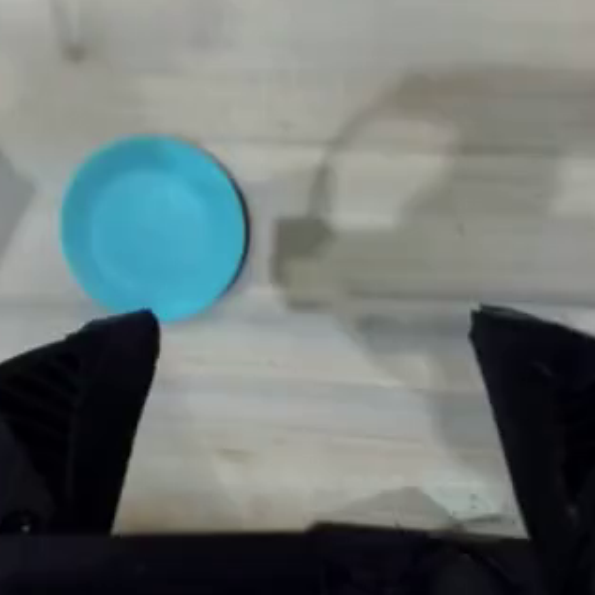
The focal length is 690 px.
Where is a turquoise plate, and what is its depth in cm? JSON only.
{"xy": [154, 226], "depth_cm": 42.0}
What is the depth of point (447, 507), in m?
0.441
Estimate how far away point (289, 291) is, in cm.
42.3
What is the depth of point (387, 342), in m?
0.424
